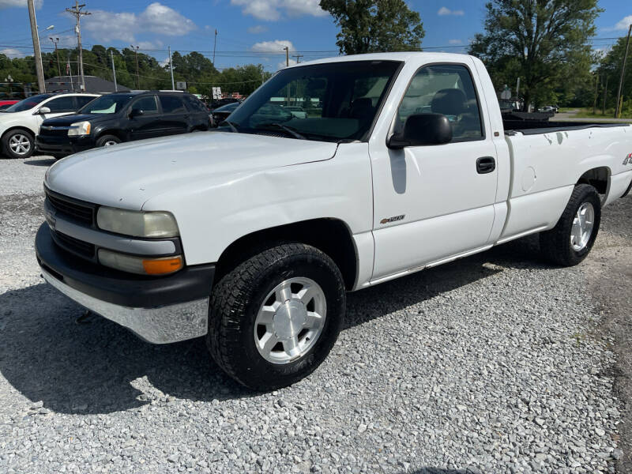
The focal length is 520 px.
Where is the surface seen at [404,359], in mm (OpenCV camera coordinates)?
(570, 795, 3342)

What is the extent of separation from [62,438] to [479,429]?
2090mm

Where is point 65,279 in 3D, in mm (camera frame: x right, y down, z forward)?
(-1324, 223, 2727)

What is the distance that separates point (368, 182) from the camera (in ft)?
10.1

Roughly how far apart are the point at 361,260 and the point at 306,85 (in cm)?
148

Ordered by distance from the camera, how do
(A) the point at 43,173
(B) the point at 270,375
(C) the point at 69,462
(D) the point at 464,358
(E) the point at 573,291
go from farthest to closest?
1. (A) the point at 43,173
2. (E) the point at 573,291
3. (D) the point at 464,358
4. (B) the point at 270,375
5. (C) the point at 69,462

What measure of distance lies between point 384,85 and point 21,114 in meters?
12.6

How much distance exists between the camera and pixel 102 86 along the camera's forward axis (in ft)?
227

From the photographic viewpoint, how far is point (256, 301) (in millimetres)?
2676

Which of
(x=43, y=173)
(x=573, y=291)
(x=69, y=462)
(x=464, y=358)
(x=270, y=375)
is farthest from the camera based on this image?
(x=43, y=173)

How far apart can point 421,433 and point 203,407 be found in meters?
1.17

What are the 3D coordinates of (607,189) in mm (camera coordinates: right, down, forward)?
(2943, -483, 5223)

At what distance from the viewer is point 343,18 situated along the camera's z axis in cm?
3806

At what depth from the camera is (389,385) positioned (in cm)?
304

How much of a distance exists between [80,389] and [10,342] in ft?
2.91

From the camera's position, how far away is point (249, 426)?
105 inches

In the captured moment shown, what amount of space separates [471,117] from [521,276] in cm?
185

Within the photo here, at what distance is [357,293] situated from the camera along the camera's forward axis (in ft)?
14.7

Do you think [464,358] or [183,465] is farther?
[464,358]

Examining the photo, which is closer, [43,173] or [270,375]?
[270,375]

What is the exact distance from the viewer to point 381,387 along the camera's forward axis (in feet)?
9.94

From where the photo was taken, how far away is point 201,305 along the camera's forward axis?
2.54m

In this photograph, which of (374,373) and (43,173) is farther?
(43,173)
